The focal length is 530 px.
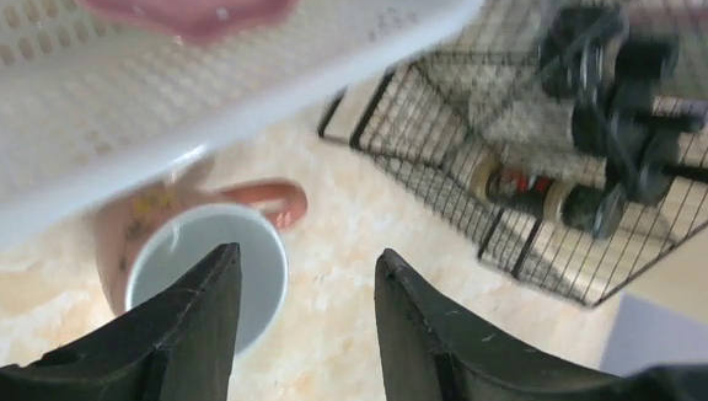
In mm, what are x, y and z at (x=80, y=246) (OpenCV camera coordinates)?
(-158, 27, 291)

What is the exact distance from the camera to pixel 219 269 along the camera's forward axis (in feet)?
0.392

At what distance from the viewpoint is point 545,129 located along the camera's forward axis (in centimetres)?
38.1

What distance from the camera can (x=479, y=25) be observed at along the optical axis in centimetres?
33.2

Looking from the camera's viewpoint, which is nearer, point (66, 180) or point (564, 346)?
point (66, 180)

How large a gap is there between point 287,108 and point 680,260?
1.462 feet

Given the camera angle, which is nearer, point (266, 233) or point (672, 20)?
point (266, 233)

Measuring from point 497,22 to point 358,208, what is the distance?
171 millimetres

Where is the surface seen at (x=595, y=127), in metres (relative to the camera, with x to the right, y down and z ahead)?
(0.152, -0.047, 0.350)

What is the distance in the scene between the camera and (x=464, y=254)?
0.529 metres

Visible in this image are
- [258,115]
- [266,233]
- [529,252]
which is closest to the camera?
[258,115]

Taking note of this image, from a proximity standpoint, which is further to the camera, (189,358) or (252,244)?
(252,244)

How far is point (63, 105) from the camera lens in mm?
234

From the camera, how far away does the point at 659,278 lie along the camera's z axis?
0.537 meters

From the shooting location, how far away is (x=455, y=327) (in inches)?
3.60

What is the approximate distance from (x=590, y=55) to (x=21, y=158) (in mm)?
287

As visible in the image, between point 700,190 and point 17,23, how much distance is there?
0.498m

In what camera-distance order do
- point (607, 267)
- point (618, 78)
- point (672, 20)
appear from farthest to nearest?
point (607, 267) > point (672, 20) > point (618, 78)

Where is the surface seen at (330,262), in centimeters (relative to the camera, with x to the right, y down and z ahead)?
(-2.0, 4.9, 41.9)

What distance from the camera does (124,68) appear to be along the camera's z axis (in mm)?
264

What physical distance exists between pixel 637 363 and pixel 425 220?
559 millimetres

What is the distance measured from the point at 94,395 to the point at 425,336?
54 mm

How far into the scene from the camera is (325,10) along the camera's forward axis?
309 millimetres
